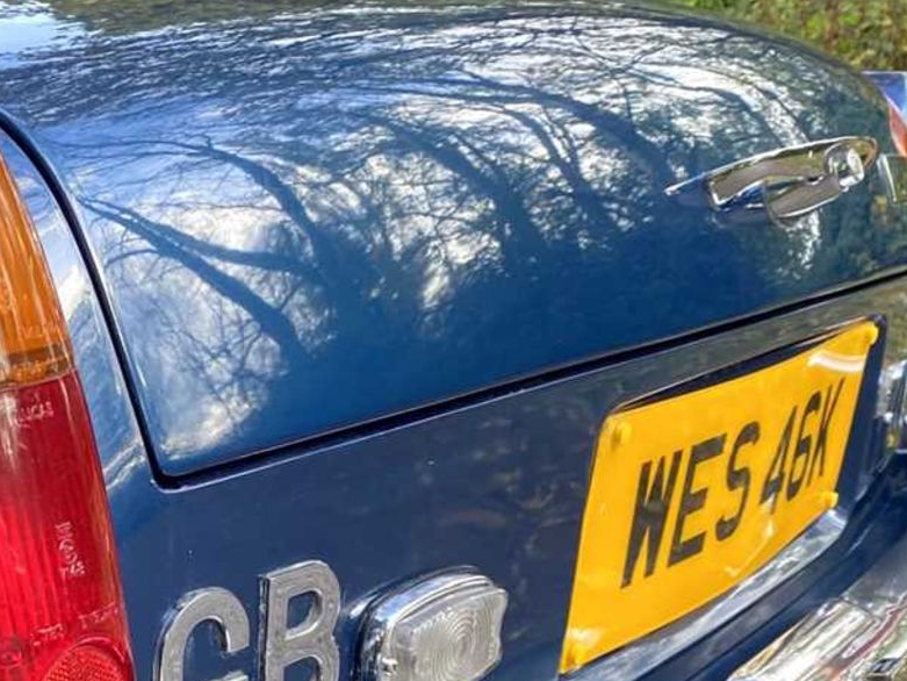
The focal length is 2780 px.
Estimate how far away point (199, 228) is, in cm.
123.8
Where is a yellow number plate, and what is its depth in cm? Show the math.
Position in the image: (710, 490)
Opposite edges: (562, 665), (875, 330)
Span in pixels = sqrt((875 - 562)^2 + (665 - 330)^2) = 458 px
Real span: about 26.7 cm
Distance from the camera = focal length * real span / span in pixels = 2780 * 26.7 / 458 = 162.1 cm
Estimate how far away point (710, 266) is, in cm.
152.4
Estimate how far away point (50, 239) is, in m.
1.184
